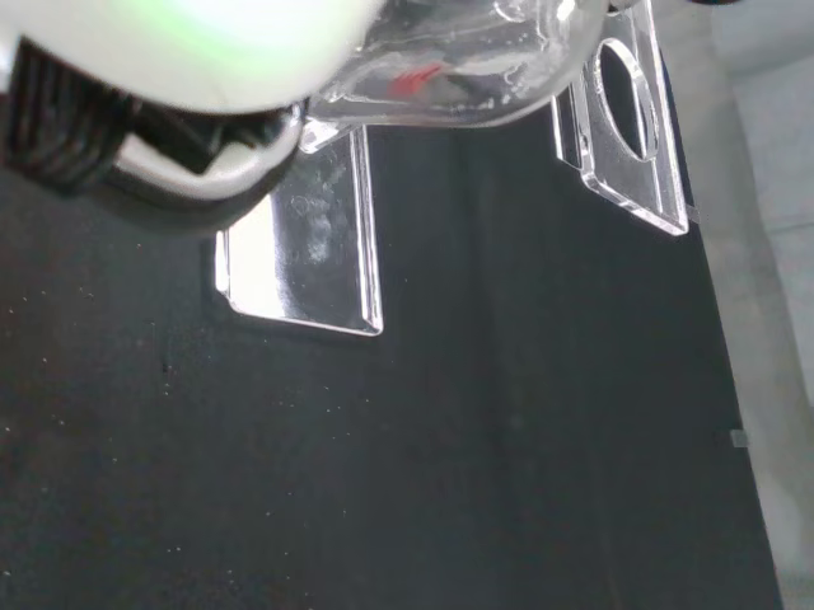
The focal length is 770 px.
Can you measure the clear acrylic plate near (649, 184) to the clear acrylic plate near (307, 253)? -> 6.7 inches
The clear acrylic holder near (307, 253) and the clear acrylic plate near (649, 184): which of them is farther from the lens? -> The clear acrylic holder
